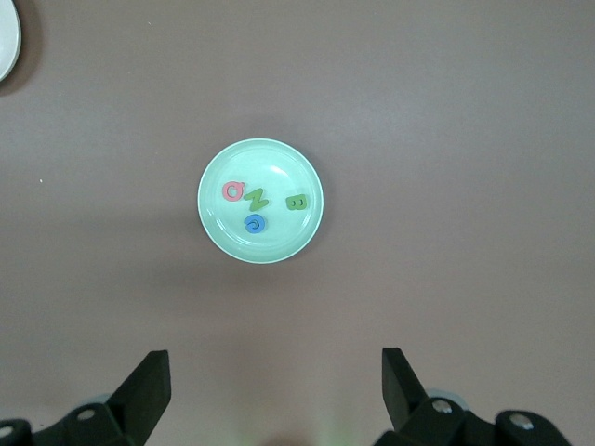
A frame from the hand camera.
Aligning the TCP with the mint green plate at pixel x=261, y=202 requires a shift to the left.
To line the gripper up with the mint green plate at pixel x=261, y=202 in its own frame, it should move 5 cm to the left and 5 cm up.
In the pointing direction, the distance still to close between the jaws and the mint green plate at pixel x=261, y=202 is 43 cm.
